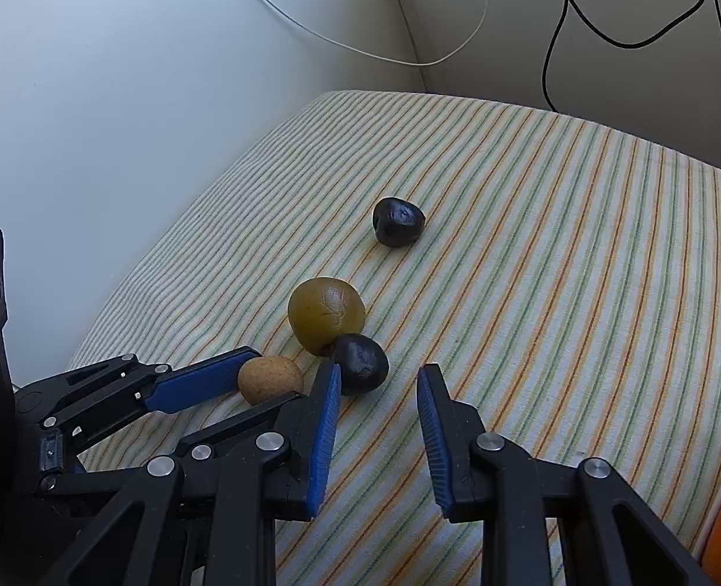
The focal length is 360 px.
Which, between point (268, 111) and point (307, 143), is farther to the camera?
point (268, 111)

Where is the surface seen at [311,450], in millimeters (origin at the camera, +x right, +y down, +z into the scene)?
(-12, 36, 77)

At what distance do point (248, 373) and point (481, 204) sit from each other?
13.7 cm

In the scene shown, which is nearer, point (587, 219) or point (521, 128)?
point (587, 219)

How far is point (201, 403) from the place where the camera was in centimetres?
16.1

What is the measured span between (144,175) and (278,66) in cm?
16.4

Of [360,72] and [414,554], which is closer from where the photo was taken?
[414,554]

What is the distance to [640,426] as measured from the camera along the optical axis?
0.092 m

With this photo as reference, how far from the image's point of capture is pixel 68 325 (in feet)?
0.785

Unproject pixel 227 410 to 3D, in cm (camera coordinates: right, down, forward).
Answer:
(-6.2, 5.5, 15.4)

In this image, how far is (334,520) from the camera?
112 millimetres

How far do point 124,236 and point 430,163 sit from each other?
0.251 meters

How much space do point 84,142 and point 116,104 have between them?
39 mm

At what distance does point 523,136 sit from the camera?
0.625ft

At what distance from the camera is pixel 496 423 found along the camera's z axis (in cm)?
11.5

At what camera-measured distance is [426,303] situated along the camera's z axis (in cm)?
15.3

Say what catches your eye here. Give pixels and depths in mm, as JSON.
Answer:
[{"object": "green-yellow fruit", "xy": [327, 314], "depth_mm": 141}, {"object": "dark plum", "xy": [361, 364], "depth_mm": 129}]

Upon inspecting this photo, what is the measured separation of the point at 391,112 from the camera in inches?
10.12
